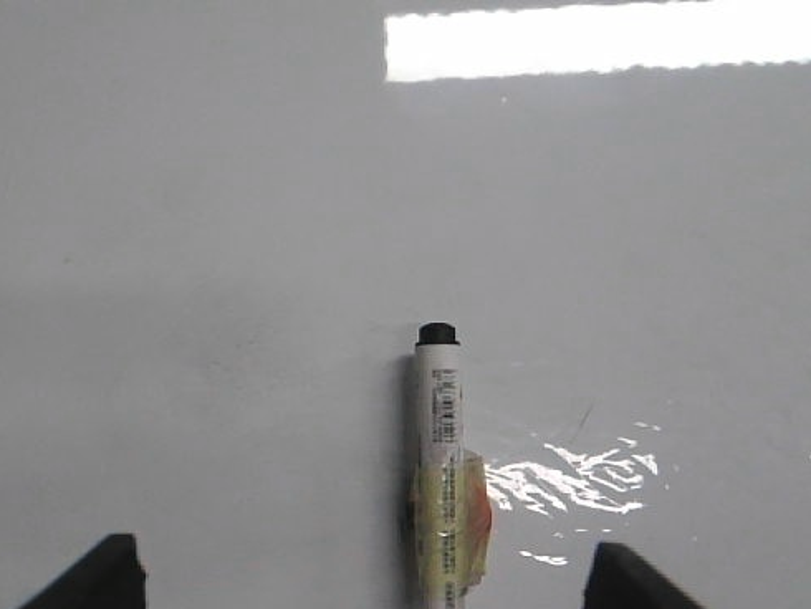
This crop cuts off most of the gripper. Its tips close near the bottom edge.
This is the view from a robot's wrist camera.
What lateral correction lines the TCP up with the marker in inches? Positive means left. -1.1
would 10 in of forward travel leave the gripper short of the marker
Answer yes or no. No.
